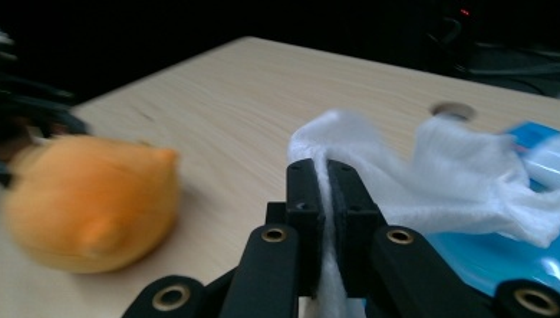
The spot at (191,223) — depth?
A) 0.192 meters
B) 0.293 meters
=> B) 0.293 meters
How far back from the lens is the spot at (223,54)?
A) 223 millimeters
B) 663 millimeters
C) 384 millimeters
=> B) 663 millimeters
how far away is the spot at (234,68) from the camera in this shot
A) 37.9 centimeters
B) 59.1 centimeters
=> B) 59.1 centimeters
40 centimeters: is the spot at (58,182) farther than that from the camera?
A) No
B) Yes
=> A) No
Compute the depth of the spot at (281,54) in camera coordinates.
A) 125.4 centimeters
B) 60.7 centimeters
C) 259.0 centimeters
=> B) 60.7 centimeters
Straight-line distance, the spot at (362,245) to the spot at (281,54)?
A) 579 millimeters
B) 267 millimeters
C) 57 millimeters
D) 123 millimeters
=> A) 579 millimeters
